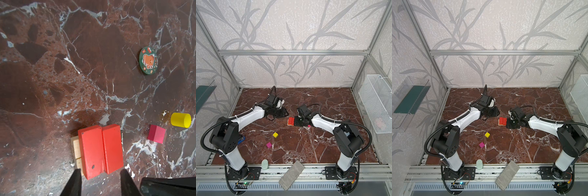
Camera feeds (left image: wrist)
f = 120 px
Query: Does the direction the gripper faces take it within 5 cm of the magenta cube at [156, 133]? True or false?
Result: false
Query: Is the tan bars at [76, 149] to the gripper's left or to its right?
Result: left
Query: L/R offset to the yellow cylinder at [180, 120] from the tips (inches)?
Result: right: 7 in
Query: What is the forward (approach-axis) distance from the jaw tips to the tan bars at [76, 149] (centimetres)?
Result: 6 cm
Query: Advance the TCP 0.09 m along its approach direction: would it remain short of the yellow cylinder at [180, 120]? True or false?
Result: true
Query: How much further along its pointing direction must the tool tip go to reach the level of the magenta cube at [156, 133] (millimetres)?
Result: 132 mm
